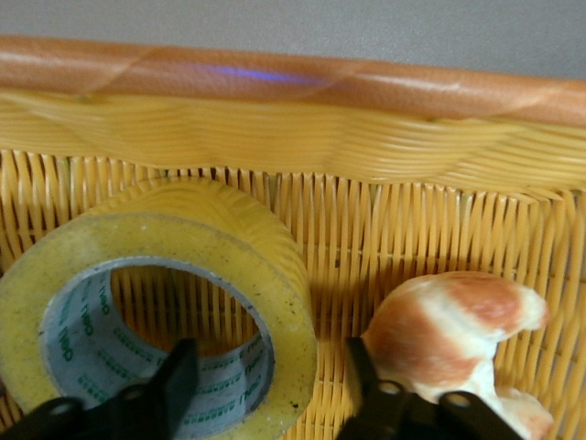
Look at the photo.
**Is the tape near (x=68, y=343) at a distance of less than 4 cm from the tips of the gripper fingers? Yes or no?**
No

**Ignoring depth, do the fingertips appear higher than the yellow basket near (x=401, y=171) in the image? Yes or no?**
No

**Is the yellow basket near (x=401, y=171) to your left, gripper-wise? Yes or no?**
No

